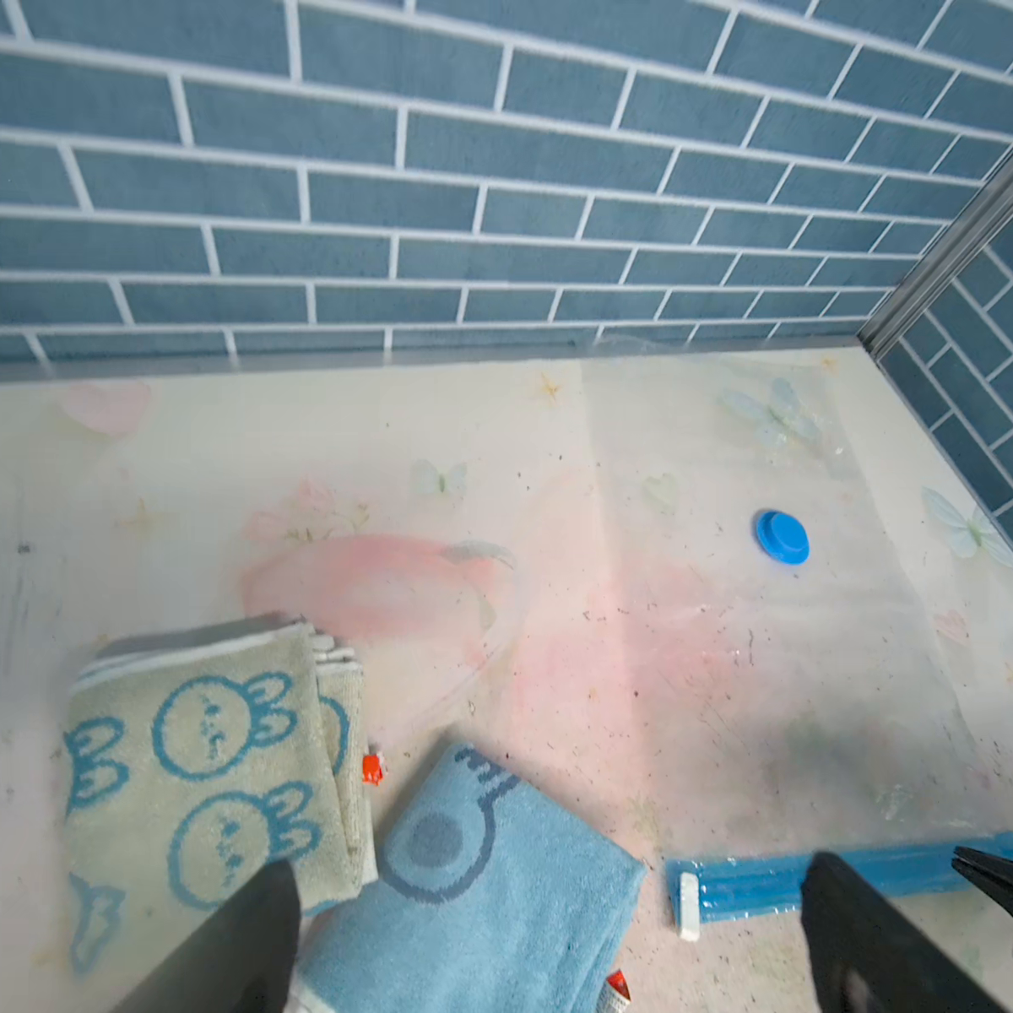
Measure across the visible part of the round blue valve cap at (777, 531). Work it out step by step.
Actual size ≈ 5.3 cm
Edges: (761, 515), (806, 560)
Size in pixels = √((806 − 761)² + (560 − 515)²) = 64 px
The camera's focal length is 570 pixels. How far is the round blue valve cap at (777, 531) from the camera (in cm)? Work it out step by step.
Distance = focal length × actual size ÷ size in pixels = 570 × 5.3 ÷ 64 = 47.2 cm
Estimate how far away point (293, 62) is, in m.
0.30
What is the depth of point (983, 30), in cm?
45.6
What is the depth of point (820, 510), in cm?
54.6
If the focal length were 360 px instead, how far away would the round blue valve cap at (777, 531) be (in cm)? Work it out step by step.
Distance = focal length × actual size ÷ size in pixels = 360 × 5.3 ÷ 64 = 29.8 cm
